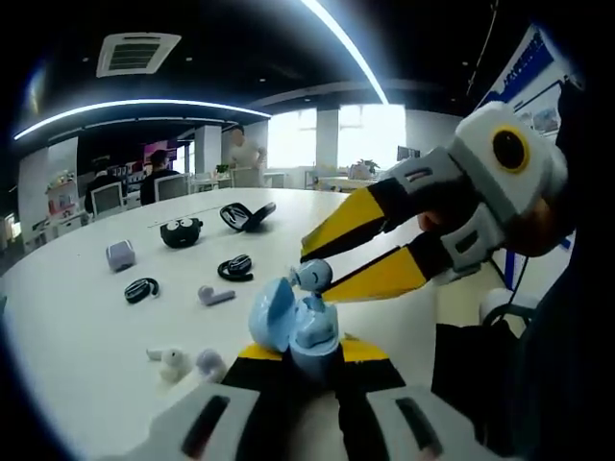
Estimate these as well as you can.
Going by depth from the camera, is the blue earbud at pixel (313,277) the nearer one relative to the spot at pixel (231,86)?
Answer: yes
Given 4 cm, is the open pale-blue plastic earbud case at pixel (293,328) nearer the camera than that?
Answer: no
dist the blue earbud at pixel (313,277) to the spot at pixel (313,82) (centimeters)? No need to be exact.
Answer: 444 cm
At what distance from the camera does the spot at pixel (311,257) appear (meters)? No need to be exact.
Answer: 0.10 m
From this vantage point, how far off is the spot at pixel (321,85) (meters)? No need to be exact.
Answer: 3.30 m
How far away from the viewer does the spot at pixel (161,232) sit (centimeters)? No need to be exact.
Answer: 26 cm
